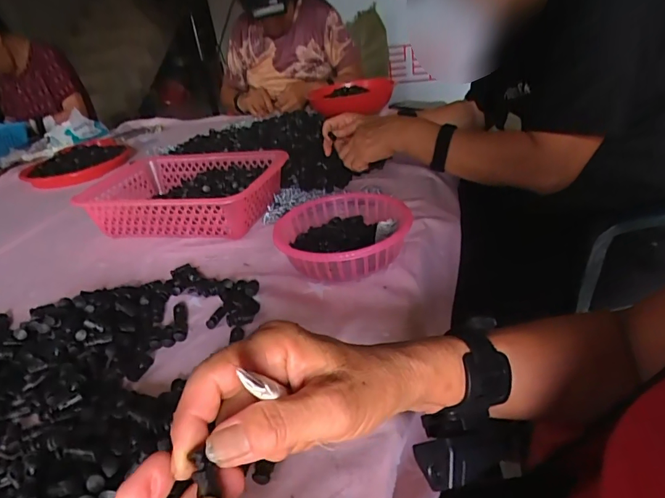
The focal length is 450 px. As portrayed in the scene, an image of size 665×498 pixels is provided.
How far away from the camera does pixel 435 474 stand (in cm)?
28.5

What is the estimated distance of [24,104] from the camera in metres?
1.523

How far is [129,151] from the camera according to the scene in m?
1.053

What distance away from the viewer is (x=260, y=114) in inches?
50.41

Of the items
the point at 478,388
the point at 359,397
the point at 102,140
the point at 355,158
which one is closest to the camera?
the point at 359,397

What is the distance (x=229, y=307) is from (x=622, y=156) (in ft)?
1.795

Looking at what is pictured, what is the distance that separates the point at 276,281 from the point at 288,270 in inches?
1.15

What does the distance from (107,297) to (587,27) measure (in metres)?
0.641

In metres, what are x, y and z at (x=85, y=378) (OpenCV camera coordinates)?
(-0.224, 0.117, 0.410)

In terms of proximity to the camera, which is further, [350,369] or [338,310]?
[338,310]

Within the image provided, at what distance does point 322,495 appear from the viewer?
30.5 centimetres

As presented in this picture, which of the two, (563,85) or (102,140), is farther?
(102,140)

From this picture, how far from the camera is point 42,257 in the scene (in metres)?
0.658

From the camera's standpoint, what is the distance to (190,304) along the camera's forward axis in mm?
522

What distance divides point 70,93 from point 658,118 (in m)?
1.565

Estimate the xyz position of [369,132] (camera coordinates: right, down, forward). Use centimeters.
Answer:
(6.0, -18.9, 73.6)

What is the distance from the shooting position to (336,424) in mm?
215

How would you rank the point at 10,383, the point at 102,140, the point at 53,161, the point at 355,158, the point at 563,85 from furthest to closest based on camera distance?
the point at 102,140 > the point at 53,161 > the point at 355,158 > the point at 563,85 > the point at 10,383

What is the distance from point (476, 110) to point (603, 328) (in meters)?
0.679

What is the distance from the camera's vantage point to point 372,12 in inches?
78.42

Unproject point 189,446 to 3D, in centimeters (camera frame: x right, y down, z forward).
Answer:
(-6.3, 8.7, 19.9)

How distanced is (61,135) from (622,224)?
131.1 centimetres

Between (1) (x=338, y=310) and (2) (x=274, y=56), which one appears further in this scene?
(2) (x=274, y=56)
